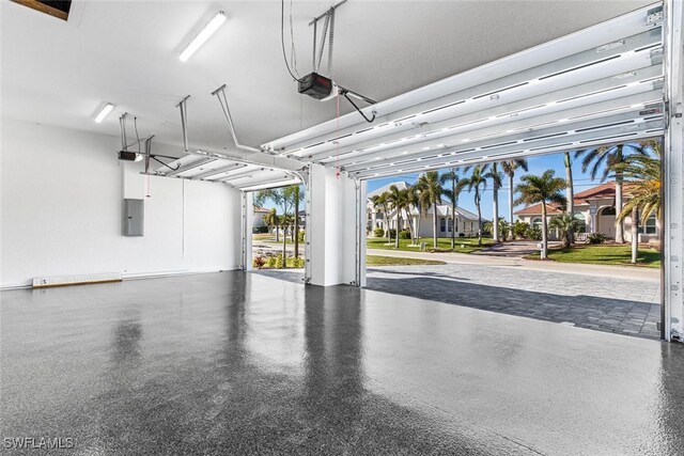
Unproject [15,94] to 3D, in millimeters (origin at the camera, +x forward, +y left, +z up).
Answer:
(5566, 5580, 2283)

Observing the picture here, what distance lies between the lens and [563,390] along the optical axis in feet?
9.08

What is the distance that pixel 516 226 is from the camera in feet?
56.9

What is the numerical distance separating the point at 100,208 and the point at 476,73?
895 cm

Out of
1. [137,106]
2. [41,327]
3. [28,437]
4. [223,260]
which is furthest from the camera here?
[223,260]

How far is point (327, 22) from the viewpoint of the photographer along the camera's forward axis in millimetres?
3420

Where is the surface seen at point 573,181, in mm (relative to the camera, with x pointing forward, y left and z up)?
(15438, -10966, 2229)

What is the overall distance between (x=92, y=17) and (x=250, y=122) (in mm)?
3445

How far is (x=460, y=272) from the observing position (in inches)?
464

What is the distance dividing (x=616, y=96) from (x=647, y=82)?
383 millimetres

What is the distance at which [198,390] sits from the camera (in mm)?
2688

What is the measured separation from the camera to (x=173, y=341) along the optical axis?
3938 millimetres

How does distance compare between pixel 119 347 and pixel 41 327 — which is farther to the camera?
pixel 41 327

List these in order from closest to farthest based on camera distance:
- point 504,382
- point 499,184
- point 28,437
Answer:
point 28,437
point 504,382
point 499,184

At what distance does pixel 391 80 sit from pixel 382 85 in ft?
0.70

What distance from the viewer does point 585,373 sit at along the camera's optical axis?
3143mm

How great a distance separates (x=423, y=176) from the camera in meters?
21.8

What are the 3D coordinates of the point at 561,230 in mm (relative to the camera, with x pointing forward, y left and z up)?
(15062, -10156, -99)

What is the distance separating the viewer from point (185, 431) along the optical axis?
6.92 feet

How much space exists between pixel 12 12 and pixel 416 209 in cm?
2124

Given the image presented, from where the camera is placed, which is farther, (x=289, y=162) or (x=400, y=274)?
(x=400, y=274)

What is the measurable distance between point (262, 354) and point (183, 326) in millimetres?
1708
